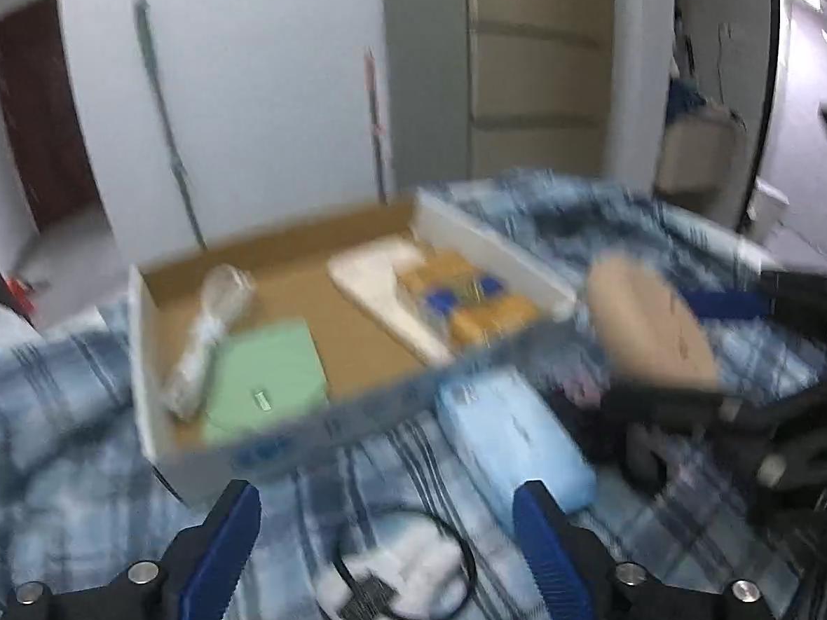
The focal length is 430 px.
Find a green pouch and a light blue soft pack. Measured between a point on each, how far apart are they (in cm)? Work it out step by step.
Green pouch: pixel (267, 375), depth ≈ 23.7 cm
Light blue soft pack: pixel (497, 423), depth ≈ 18.6 cm
Gap across the image ≈ 11.8 cm
Depth gap = 23.7 - 18.6 = 5.1 cm
Distance = sqrt(gap across the image^2 + depth gap^2) = sqrt(11.8^2 + 5.1^2) = 12.9 cm
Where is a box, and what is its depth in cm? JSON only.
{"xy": [349, 338], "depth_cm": 27.1}
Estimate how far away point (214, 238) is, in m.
1.244
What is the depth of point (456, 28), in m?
0.770
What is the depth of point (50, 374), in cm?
20.7
